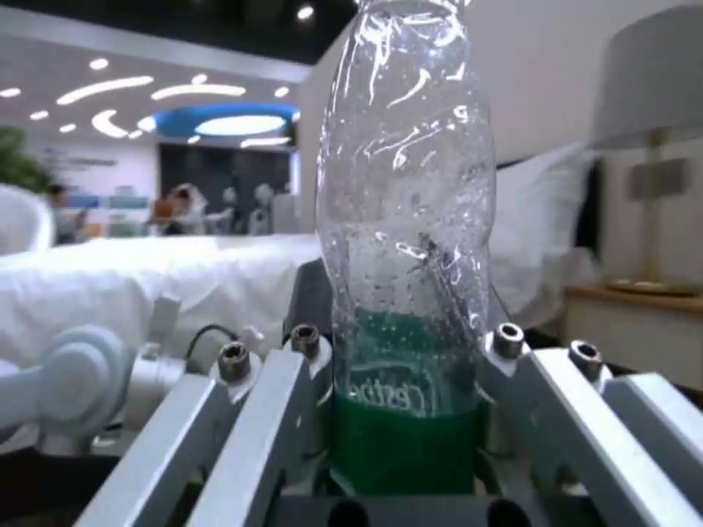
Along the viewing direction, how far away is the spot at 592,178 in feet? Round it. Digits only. 5
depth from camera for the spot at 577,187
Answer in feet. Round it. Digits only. 5
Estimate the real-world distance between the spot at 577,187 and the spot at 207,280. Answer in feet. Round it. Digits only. 4
